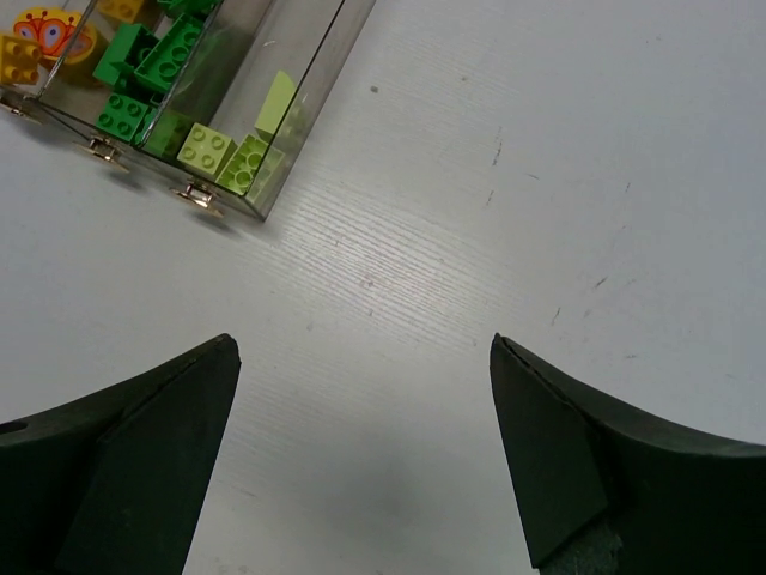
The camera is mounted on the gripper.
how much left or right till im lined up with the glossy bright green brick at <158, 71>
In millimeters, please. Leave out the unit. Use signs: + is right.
-154
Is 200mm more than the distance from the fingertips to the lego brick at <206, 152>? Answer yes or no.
no
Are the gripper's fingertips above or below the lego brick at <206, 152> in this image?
below
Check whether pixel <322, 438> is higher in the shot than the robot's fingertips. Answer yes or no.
no
